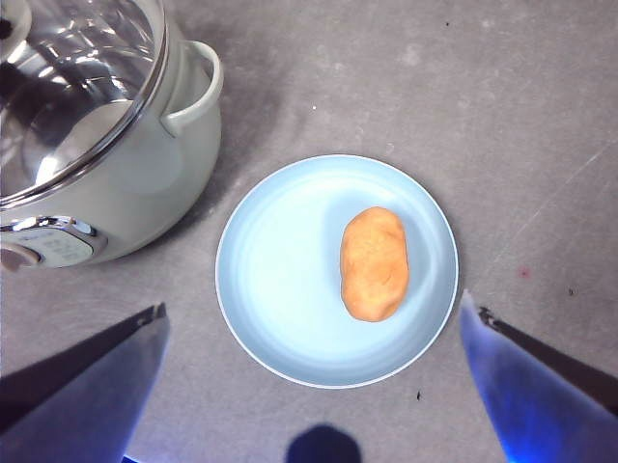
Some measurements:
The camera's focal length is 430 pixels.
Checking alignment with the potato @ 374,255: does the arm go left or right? Right for the potato @ 374,255.
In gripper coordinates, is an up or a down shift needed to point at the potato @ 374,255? You'd move down.
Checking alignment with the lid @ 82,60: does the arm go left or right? Left for the lid @ 82,60.
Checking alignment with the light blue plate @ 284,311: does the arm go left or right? Left for the light blue plate @ 284,311.
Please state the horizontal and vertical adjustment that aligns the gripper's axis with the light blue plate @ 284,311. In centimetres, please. Go 2.7 cm left and 12.6 cm down.
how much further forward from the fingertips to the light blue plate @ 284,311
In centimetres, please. Roughly 20.6 cm ahead of the tips.
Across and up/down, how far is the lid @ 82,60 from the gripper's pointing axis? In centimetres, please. Move 23.2 cm left and 7.3 cm up.
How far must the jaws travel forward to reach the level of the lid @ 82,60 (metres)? That'd be 0.352 m.
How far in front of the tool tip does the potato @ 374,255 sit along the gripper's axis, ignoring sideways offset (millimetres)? That'd be 179 mm.
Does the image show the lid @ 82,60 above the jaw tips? Yes.
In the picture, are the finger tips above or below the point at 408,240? The finger tips appear below the point at 408,240 in the picture.
